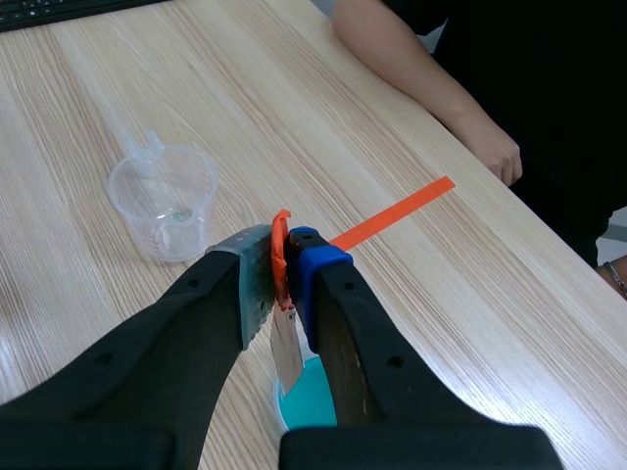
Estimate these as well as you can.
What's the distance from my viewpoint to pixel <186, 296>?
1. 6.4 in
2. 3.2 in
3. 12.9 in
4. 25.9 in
2.
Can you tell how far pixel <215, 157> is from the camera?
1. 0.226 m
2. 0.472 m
2.
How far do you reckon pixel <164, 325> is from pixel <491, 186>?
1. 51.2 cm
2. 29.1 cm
1.
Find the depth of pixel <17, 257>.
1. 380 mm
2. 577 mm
1.
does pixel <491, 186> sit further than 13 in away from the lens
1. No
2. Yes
2.
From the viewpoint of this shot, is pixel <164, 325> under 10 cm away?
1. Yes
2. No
1.
